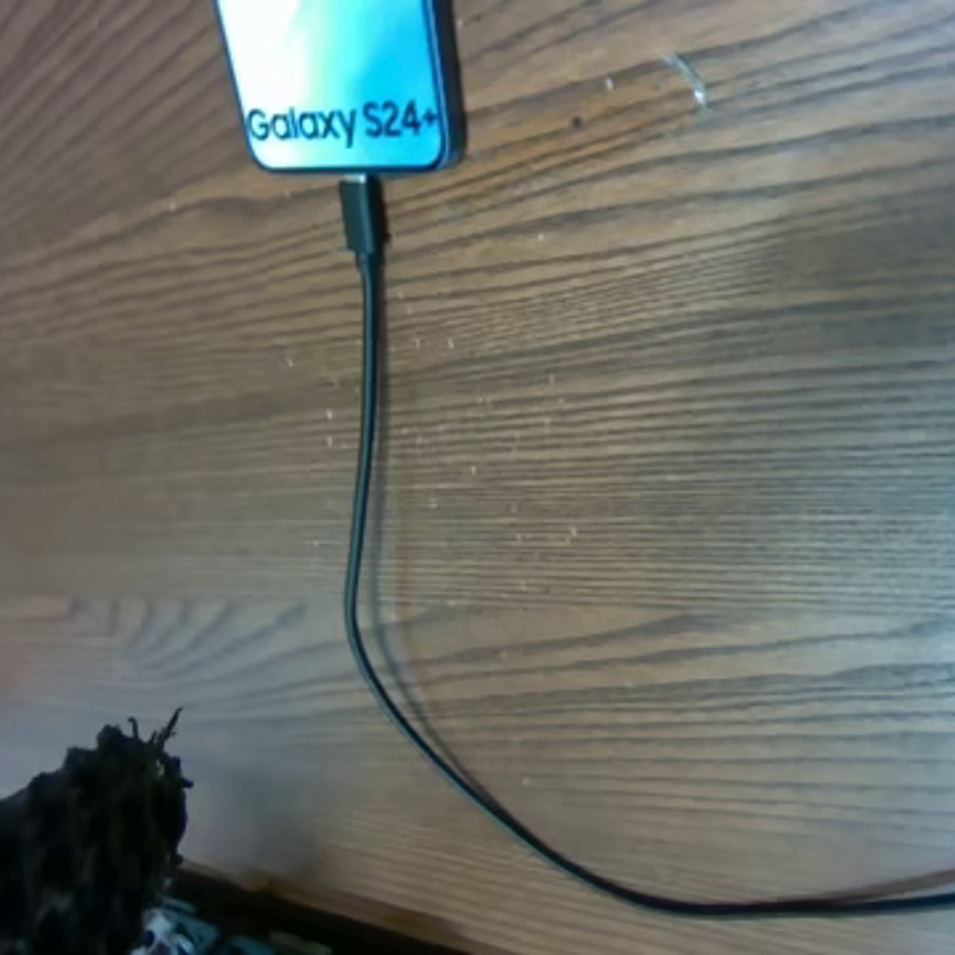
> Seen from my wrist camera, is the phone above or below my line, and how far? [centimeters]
I'd say 7 cm up.
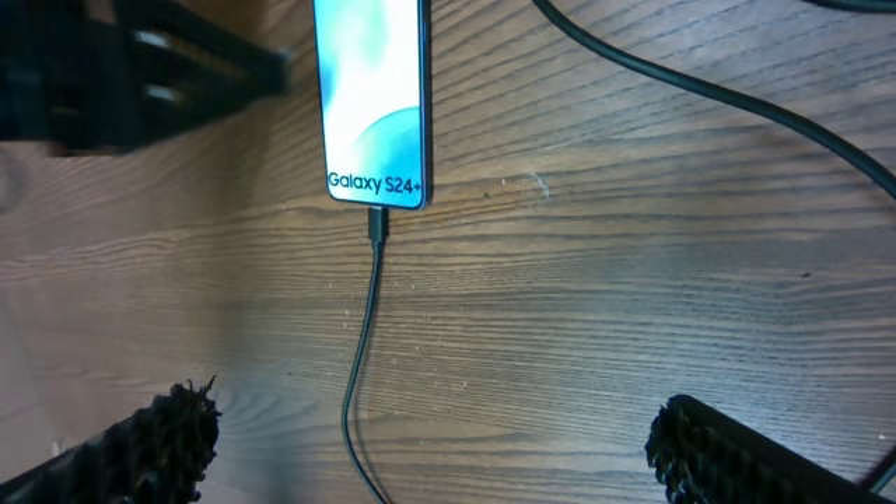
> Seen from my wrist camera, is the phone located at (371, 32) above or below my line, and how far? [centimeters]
I'd say 8 cm up.
